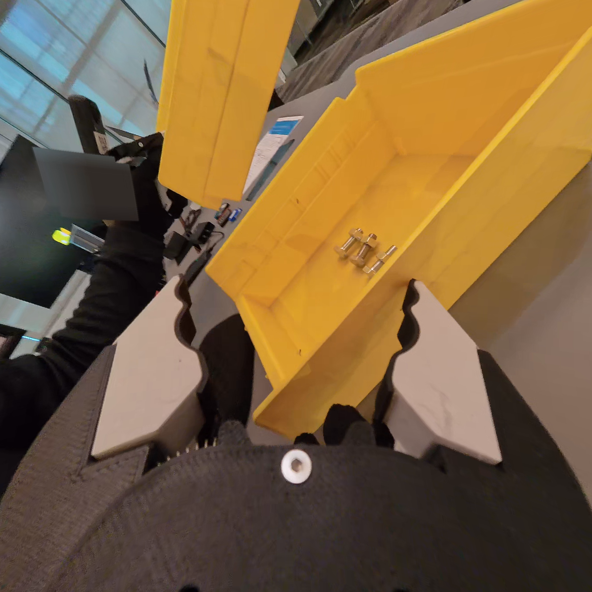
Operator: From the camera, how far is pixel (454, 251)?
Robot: I'd say 14.6 centimetres.
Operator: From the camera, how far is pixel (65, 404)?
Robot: I'd say 6.5 centimetres.
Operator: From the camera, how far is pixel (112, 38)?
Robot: I'd say 346.2 centimetres.
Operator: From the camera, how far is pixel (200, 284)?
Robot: I'd say 59.0 centimetres.
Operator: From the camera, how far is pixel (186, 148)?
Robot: I'd say 27.8 centimetres.
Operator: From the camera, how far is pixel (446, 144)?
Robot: I'd say 25.0 centimetres.
